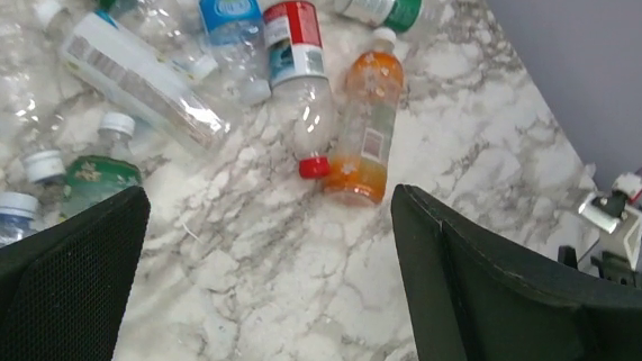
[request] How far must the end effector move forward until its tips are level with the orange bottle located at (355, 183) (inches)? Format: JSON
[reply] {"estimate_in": 7.8}
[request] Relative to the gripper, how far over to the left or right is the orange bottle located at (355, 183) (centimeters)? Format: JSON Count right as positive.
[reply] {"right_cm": 7.4}
